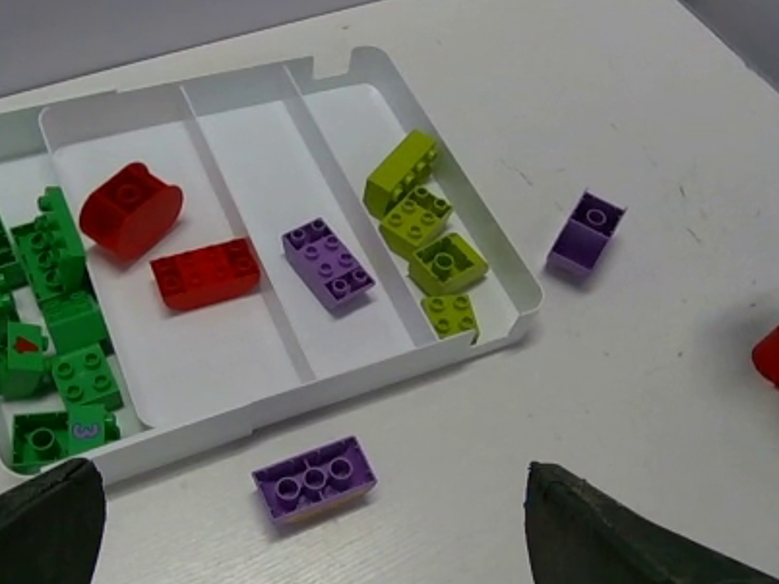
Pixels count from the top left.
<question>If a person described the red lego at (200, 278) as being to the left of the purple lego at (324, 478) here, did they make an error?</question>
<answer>no</answer>
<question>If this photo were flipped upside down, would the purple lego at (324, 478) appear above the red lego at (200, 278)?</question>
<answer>yes</answer>
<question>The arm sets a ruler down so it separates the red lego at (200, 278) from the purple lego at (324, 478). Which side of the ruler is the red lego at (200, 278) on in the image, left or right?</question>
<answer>left</answer>
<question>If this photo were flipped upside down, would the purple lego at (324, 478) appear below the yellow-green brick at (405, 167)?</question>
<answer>no</answer>
